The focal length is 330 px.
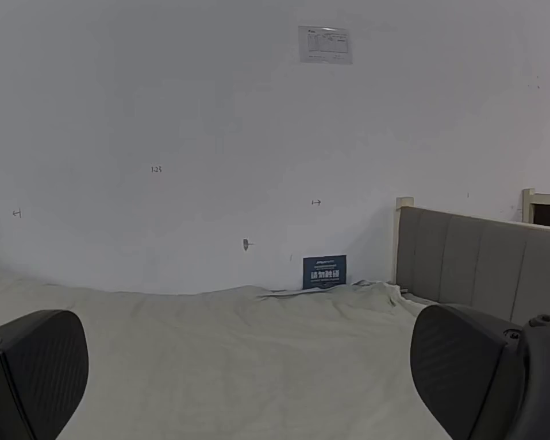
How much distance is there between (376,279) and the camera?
1.330 meters

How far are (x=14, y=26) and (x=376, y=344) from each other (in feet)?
6.045

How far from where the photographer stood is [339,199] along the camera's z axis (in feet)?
4.155

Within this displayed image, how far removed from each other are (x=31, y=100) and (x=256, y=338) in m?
1.253

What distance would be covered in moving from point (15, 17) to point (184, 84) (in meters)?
0.935

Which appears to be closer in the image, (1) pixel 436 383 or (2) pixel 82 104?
(1) pixel 436 383

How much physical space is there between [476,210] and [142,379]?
1.472 meters

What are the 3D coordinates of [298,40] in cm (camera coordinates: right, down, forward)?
(10.3, -70.5, 115.7)

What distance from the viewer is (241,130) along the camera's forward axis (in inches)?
46.46

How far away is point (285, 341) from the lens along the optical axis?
0.814 meters

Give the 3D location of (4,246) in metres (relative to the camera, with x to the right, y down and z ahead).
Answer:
(-1.161, 0.179, 1.107)

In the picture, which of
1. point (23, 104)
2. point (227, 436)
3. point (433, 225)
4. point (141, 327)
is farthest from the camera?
point (23, 104)

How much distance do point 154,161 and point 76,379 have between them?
45.88 inches

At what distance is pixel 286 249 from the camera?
1263 mm

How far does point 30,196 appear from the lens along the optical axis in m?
1.099

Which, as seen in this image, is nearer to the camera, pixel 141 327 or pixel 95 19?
pixel 141 327

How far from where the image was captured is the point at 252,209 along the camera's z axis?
48.28 inches

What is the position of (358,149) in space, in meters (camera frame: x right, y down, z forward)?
(0.334, -0.273, 1.250)

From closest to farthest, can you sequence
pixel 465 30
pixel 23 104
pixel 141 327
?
1. pixel 141 327
2. pixel 23 104
3. pixel 465 30

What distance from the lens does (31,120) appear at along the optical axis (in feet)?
3.461

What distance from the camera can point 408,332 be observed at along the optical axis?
0.791m

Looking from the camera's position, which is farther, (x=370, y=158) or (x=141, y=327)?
(x=370, y=158)

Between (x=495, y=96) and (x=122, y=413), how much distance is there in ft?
6.056
